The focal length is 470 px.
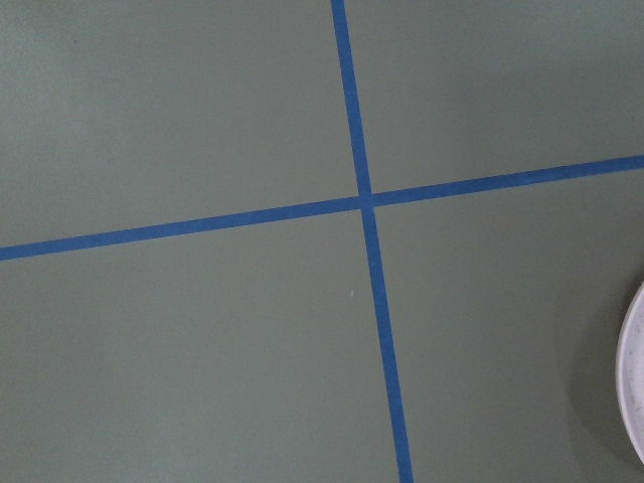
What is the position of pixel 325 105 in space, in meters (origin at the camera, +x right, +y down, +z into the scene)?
(0.002, -0.106, 0.356)

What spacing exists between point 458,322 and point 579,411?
108 millimetres

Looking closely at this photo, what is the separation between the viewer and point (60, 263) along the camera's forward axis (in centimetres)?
36.2

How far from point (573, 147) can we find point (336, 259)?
0.19m

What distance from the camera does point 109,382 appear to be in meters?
0.36

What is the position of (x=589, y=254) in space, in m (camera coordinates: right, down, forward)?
(0.196, 0.007, 0.344)

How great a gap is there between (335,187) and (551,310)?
7.23 inches

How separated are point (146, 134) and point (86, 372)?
0.622 ft

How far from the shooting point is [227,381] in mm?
354

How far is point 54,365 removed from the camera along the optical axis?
0.36 metres

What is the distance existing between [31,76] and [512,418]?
451 mm

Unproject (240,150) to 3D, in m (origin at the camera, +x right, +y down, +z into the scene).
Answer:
(-0.062, -0.072, 0.358)

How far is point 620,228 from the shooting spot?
343 mm

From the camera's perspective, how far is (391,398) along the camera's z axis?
0.35 m

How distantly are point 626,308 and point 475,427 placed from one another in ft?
0.46

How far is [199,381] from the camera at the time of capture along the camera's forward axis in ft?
1.17

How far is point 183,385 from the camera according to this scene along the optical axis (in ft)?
1.17

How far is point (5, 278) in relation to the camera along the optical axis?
0.36 meters
